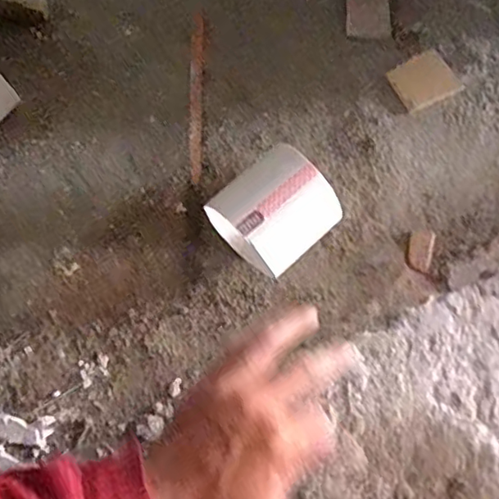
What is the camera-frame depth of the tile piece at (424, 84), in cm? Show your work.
Edge pixels: (397, 97), (449, 66)
True size across the line of sight ≈ 6.2 cm
Size in the image = √((449 - 397)² + (97 - 66)²) = 61 px
Focal length ≈ 580 px
Depth = focal length · true size / size in the image = 580 · 6.2 / 61 = 59.0 cm
